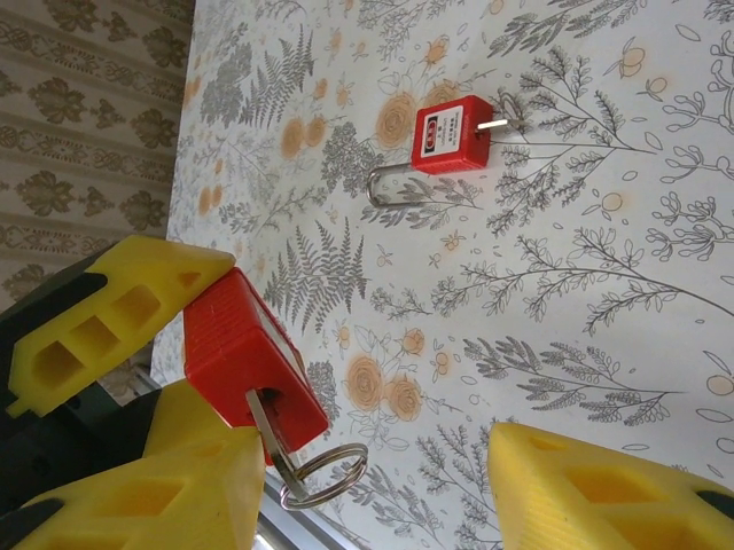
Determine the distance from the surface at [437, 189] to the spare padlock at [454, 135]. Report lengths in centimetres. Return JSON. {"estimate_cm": 4.2}
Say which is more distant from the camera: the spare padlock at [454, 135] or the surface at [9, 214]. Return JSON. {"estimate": "surface at [9, 214]"}
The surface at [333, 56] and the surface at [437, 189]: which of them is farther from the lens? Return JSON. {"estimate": "surface at [333, 56]"}
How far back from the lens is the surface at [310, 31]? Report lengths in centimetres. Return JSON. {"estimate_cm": 43.6}
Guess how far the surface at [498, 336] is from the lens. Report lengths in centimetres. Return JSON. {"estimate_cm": 25.1}
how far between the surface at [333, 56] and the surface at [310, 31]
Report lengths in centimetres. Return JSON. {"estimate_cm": 6.1}
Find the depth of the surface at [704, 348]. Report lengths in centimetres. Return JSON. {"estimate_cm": 18.0}
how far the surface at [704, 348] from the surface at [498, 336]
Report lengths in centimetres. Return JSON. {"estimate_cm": 9.6}
